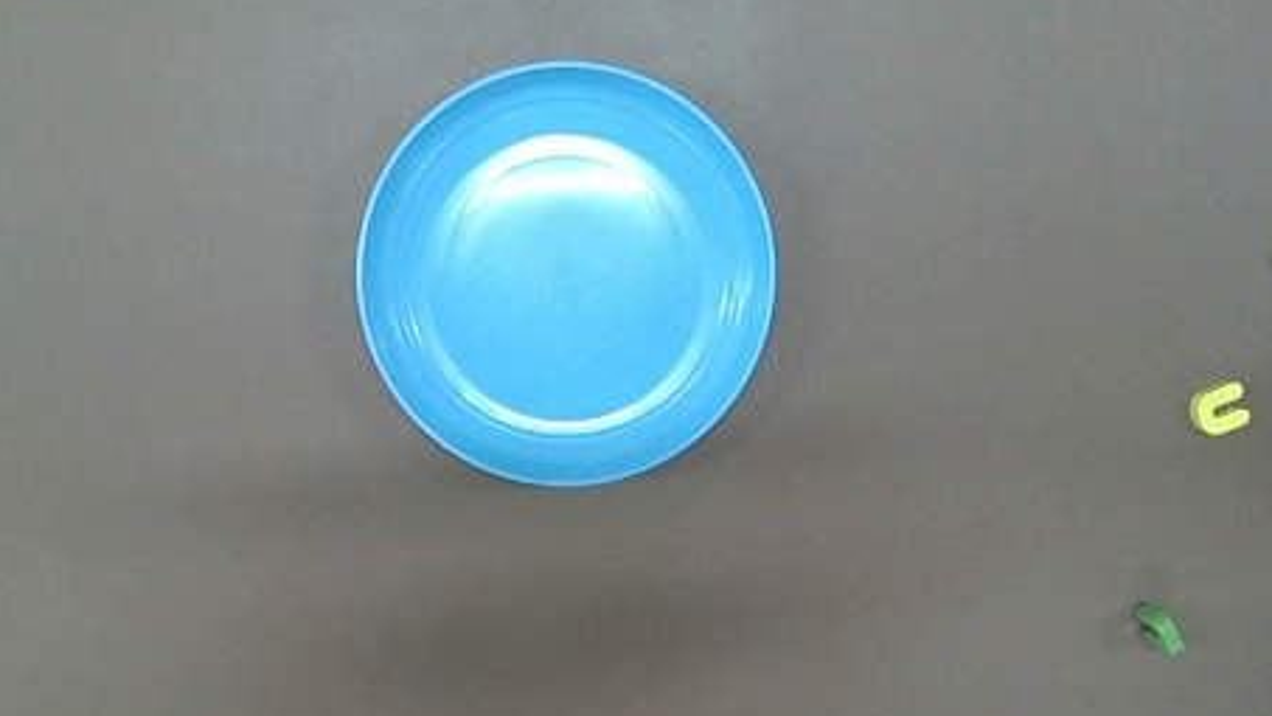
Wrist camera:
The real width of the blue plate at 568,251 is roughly 20 centimeters.
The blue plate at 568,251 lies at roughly 53 centimeters from the camera.
